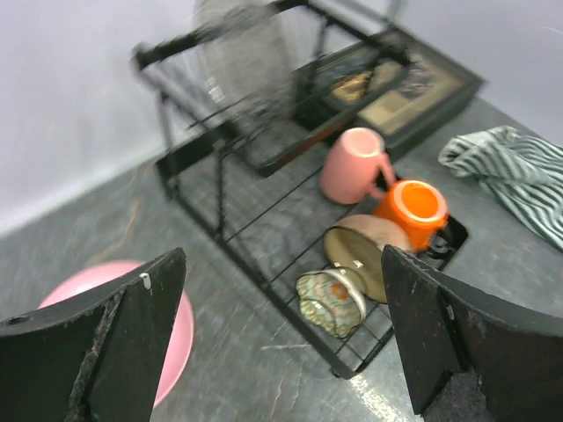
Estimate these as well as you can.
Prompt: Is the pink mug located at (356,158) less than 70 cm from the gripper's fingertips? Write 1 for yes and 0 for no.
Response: 1

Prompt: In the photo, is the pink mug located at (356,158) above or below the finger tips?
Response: above

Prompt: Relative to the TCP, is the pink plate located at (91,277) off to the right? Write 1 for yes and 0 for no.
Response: 0

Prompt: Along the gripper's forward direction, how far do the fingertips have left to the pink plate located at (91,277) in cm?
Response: about 14.6 cm

